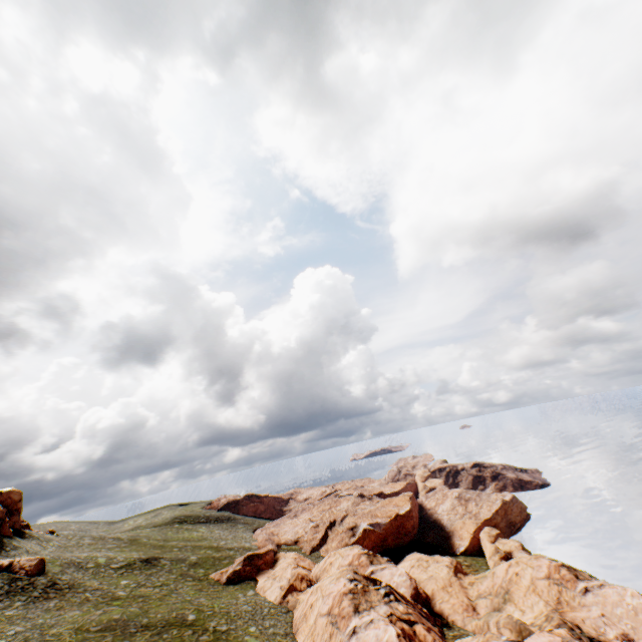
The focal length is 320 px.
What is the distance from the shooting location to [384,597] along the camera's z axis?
106 feet

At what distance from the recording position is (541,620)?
116 ft

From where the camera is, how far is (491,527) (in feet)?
226

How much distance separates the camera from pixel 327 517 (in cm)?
7575

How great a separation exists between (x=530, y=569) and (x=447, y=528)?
123 ft

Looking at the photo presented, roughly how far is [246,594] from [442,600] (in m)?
26.5

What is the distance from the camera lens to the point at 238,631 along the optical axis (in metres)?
33.7

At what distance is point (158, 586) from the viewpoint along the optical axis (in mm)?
43906

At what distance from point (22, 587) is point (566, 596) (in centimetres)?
6379

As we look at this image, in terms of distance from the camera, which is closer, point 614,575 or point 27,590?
point 27,590

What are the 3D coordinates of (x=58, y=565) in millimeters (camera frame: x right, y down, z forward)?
(-35599, 33148, 43562)

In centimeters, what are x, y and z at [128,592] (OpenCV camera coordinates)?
(-2455, 3468, 4103)

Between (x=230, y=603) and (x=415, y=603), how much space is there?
22593 mm

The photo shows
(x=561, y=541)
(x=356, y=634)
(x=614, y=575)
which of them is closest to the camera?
(x=356, y=634)

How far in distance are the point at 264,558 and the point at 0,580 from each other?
114 feet

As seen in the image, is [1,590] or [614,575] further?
[614,575]

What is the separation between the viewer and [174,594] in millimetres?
42281

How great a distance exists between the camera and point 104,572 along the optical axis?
45.1 metres

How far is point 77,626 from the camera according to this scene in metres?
32.1

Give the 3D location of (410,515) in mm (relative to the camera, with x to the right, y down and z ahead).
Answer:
(20452, 44218, 73125)

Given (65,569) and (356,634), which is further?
(65,569)

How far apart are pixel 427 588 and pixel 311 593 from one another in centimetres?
1906

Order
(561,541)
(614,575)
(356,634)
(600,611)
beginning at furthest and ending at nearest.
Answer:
(561,541)
(614,575)
(600,611)
(356,634)
